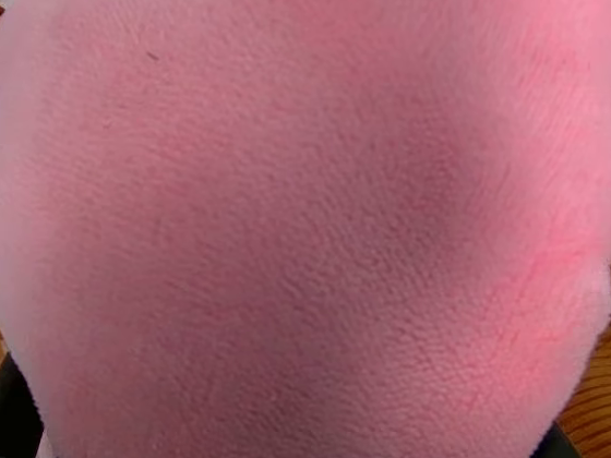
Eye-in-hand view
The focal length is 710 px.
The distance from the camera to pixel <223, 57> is 0.068 m.
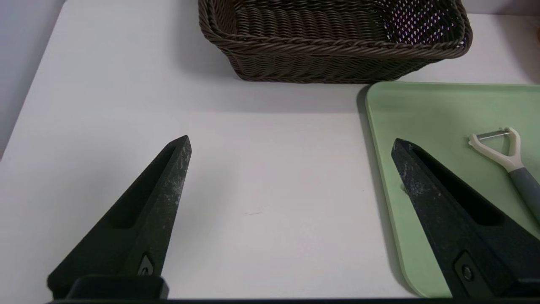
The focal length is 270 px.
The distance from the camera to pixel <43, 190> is 0.285 m.
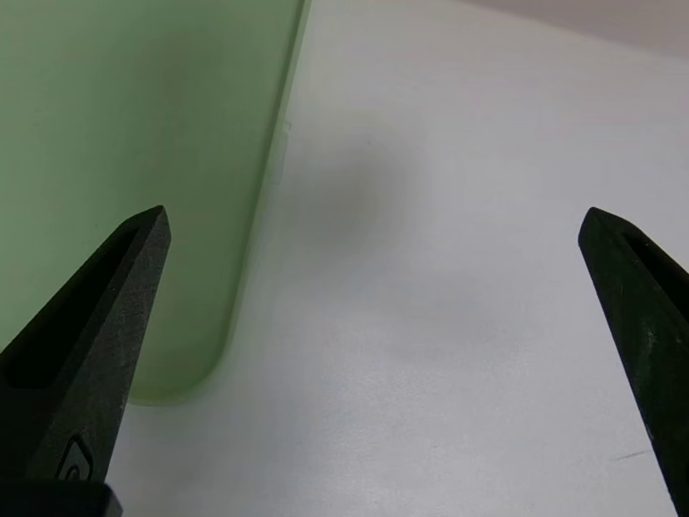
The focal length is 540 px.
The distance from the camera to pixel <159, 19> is 0.255 m.
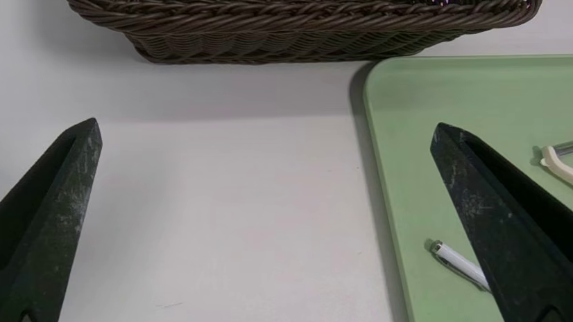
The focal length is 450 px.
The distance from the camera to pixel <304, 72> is 0.358 m.
